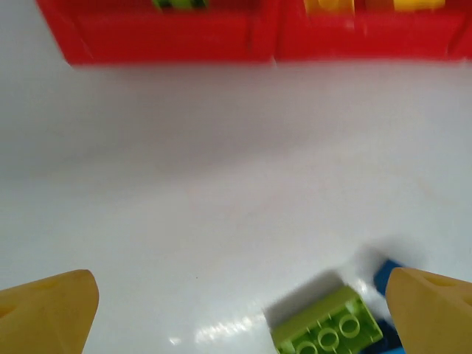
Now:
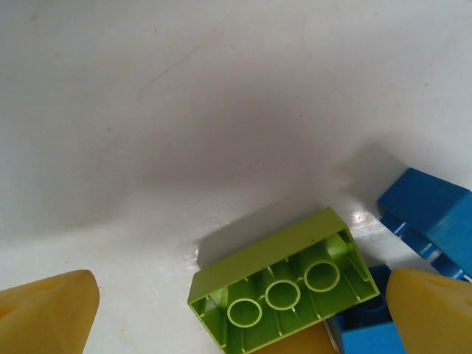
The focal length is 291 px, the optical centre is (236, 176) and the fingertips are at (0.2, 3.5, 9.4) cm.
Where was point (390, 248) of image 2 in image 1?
[385, 308]
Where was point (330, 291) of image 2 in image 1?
[355, 337]
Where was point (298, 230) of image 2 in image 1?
[331, 299]
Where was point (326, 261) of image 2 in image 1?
[351, 317]
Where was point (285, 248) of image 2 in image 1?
[327, 309]
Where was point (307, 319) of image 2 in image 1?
out of view
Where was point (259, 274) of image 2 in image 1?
[312, 328]
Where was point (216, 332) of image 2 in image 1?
out of view
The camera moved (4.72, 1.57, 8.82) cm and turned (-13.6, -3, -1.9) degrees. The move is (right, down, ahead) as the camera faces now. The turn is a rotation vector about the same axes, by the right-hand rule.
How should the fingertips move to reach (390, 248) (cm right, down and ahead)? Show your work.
In image 1: (385, 308)
Lens distortion: small
With the camera's turn undone = (385, 308) rotated by (13.6, 3, 1.9) degrees = (389, 239)
Disparity in y = 239 - 248 = -9 px, too small to triangulate
Depth by eye: about 12.5 cm
Right of the camera = (x - centre x) * depth / focal length = (390 - 236) * 12.5 / 291 = 6.6 cm
Down from the camera = (y - centre y) * depth / focal length = (248 - 176) * 12.5 / 291 = 3.1 cm
From the fingertips = (right, down, depth) - fingertips = (6.6, 3.1, 12.5) - (0.2, 3.5, 9.4) = (6.4, -0.4, 3.1) cm
Would the fingertips close on that exact spot? no
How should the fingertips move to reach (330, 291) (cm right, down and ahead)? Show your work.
In image 1: (355, 337)
Lens distortion: small
With the camera's turn undone = (355, 337) rotated by (13.6, 3, 1.9) degrees = (357, 262)
Disparity in y = 262 - 291 = -29 px
Pixels from centre = 262 - 176 = 86 px
Depth = (focal length * move down - pixels from centre * move ahead) / disparity = (291 * 1.57 - 86 * 8.82) / (-29) = (456.87 - 758.52) / (-29) = -301.65 / (-29) = 10.4 cm
Right of the camera = (x - centre x) * depth / focal length = (330 - 236) * 10.4 / 291 = 3.4 cm
Down from the camera = (y - centre y) * depth / focal length = (291 - 176) * 10.4 / 291 = 4.1 cm
From the fingertips = (right, down, depth) - fingertips = (3.4, 4.1, 10.4) - (0.2, 3.5, 9.4) = (3.2, 0.6, 1.0) cm
Would the fingertips close on that exact spot? maybe
